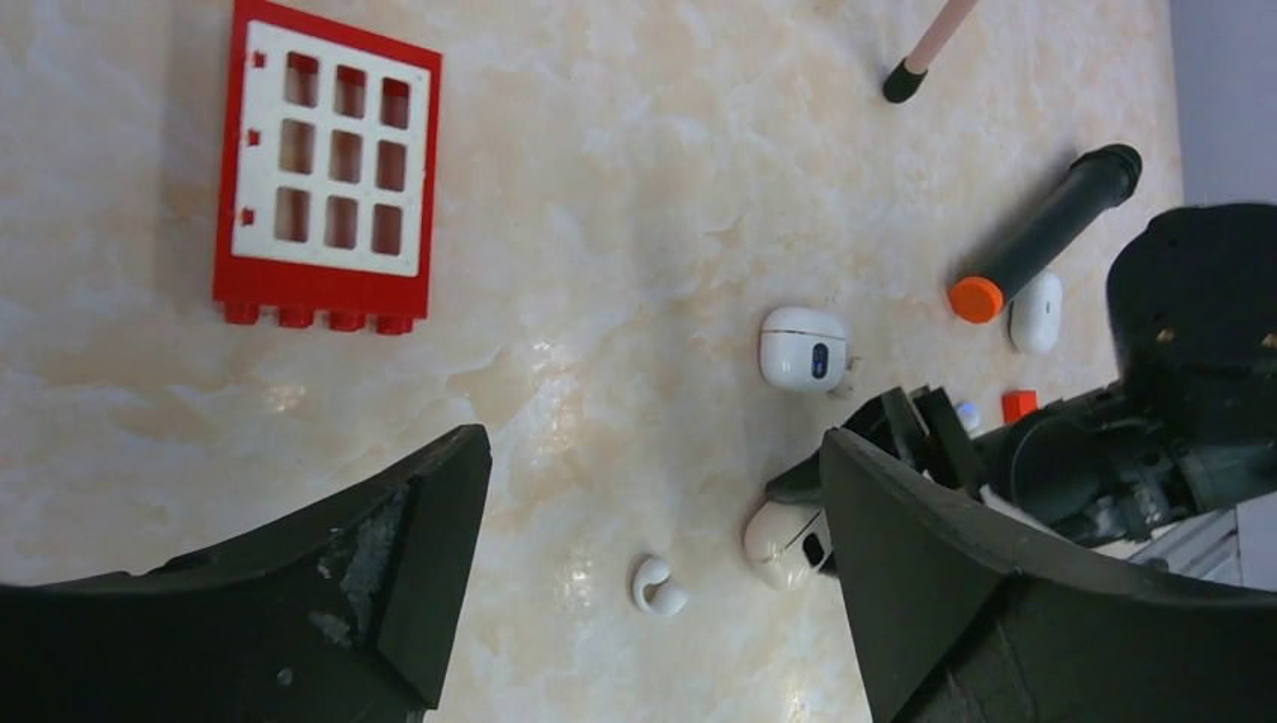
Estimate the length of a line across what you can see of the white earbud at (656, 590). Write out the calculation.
Actual size ≈ 2.7 cm
Edge pixels: (640, 566), (671, 614)
Apparent size = √((671 - 640)² + (614 - 566)²) = 57 px
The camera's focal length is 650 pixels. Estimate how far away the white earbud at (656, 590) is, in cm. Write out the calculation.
Depth = focal length · actual size / apparent size = 650 · 2.7 / 57 = 30.8 cm
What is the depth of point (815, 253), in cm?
37.9
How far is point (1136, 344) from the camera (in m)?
0.190
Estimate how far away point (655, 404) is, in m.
0.315
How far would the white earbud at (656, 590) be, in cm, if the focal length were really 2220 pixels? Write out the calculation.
Depth = focal length · actual size / apparent size = 2220 · 2.7 / 57 = 105.2 cm
